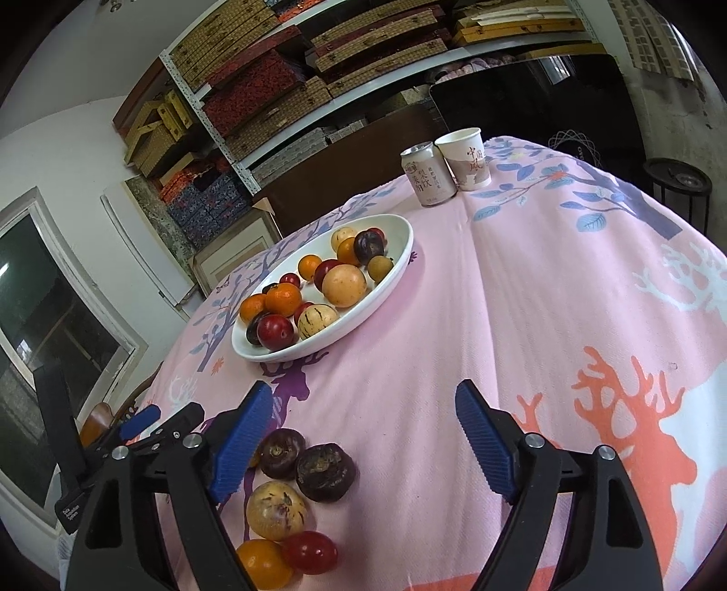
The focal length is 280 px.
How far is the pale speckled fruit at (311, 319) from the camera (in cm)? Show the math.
Physical span ≈ 3.5 cm
Edge pixels: (298, 329), (331, 307)
Apparent span = √((331 - 298)² + (329 - 307)²) = 40 px
Depth = focal length · physical span / apparent span = 280 · 3.5 / 40 = 24.5 cm
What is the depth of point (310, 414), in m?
0.21
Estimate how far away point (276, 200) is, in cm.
120.0
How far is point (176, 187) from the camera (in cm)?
125.7
